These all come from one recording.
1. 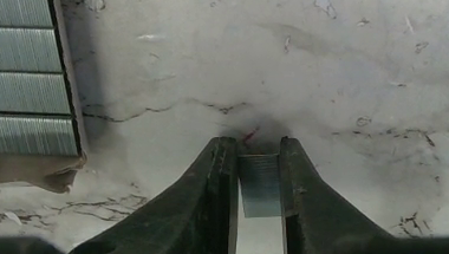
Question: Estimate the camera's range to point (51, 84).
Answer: Approx. 139 millimeters

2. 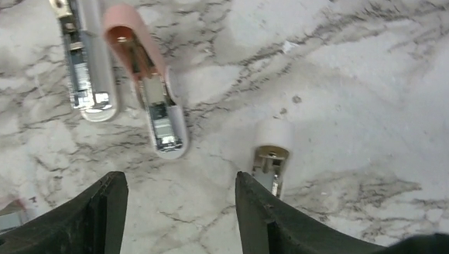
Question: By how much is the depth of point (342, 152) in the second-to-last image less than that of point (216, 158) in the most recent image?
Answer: 98 millimeters

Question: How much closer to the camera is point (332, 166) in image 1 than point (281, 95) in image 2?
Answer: 88 millimeters

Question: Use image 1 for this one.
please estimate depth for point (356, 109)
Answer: Approx. 141 millimeters

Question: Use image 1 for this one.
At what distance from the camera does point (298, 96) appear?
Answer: Approx. 141 millimeters

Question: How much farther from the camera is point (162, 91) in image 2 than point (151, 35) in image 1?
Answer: 93 millimeters

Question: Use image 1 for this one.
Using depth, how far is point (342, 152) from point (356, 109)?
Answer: Approx. 16 millimeters

